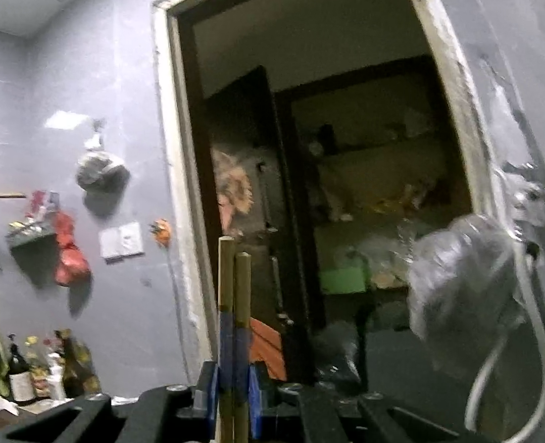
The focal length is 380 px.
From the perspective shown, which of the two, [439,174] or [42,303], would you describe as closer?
[42,303]

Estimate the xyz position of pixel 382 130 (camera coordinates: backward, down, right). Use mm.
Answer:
(-2062, -538, 632)

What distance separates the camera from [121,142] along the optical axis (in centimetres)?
109.7

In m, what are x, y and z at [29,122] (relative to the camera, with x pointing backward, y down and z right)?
(-1.346, -0.474, -1.025)

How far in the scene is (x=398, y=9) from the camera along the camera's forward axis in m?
1.785

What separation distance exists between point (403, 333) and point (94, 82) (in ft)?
4.410

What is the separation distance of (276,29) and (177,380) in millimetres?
1848

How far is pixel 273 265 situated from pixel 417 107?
47.98 inches

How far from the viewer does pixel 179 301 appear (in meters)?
0.997

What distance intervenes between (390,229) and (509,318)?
4.985ft

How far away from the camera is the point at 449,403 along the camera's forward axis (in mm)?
995

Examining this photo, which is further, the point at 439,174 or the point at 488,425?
the point at 439,174

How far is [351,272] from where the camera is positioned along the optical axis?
6.664ft

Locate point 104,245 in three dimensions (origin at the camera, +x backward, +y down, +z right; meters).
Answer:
(-1.112, 0.064, -0.532)

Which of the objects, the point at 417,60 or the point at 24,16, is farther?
the point at 417,60

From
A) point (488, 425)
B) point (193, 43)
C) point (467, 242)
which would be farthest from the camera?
point (193, 43)

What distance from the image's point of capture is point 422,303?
564 mm

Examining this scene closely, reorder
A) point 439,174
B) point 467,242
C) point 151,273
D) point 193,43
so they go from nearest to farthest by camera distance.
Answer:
point 467,242 < point 151,273 < point 193,43 < point 439,174

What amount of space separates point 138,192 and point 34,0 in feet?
3.567

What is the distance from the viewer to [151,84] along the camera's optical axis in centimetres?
106.1

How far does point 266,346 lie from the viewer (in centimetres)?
179.2

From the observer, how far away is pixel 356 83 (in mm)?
2085

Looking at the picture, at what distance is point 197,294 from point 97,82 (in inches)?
32.77
